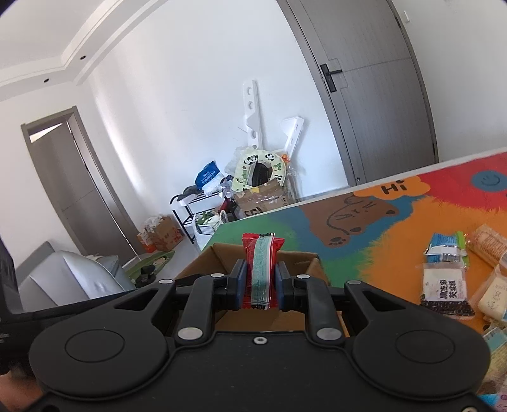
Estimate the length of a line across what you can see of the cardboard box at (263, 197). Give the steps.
True span ≈ 38.8 cm
Edges: (238, 206), (286, 190)
Span in pixels = √((286 - 238)² + (206 - 190)²) = 51 px
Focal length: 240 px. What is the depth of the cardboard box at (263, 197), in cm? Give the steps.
Distance from the camera = focal length · true span / span in pixels = 240 · 38.8 / 51 = 182.6 cm
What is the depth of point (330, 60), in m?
1.448
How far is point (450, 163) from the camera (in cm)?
40.1
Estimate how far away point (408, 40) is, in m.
1.165
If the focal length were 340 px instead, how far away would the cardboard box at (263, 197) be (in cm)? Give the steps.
Distance from the camera = focal length · true span / span in pixels = 340 · 38.8 / 51 = 258.7 cm
